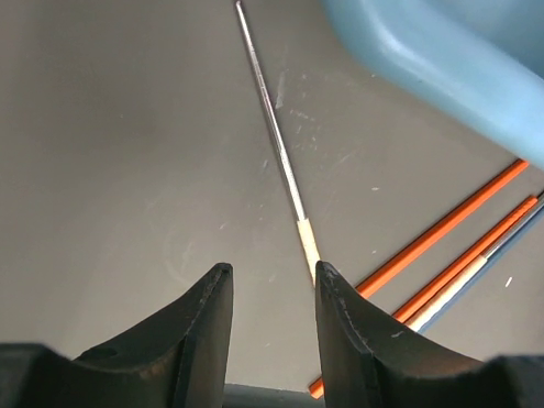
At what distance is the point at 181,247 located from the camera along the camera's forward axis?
0.688 ft

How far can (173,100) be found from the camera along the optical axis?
18.0 cm

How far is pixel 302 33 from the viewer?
0.18 meters

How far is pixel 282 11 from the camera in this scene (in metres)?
0.18

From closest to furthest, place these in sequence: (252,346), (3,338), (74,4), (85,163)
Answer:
(74,4)
(85,163)
(3,338)
(252,346)

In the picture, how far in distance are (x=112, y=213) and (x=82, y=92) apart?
5.4 cm

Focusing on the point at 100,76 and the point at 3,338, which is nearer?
the point at 100,76

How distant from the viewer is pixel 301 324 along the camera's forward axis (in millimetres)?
255

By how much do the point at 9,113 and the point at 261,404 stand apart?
22.3 cm

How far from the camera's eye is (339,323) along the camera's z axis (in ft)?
0.30

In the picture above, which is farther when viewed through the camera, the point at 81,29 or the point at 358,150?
the point at 358,150

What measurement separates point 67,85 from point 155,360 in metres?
0.14

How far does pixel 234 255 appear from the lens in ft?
0.72

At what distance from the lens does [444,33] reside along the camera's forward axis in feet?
0.34

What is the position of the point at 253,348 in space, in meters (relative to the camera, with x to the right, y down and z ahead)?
(-0.011, 0.085, 0.251)

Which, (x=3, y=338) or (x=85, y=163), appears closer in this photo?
(x=85, y=163)

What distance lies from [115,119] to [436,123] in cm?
15.7

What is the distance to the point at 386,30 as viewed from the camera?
0.10m

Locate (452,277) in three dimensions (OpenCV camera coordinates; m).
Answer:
(0.116, 0.047, 0.274)

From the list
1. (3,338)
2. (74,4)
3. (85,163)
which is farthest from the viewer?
(3,338)

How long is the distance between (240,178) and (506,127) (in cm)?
11.7

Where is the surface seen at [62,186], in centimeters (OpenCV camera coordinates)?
(-8.9, -0.7, 18.0)

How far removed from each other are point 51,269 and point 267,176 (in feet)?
0.36
